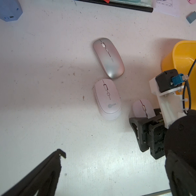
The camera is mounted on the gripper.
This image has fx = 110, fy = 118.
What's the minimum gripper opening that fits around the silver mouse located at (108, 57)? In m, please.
0.058 meters.
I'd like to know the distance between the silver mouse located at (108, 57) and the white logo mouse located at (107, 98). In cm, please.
10.8 centimeters.
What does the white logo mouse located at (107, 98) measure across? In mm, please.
58 millimeters.
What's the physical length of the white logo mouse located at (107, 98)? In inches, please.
3.9 inches.
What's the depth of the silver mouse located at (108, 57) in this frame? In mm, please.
297 millimeters.
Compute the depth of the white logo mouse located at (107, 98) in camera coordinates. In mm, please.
264 millimeters.
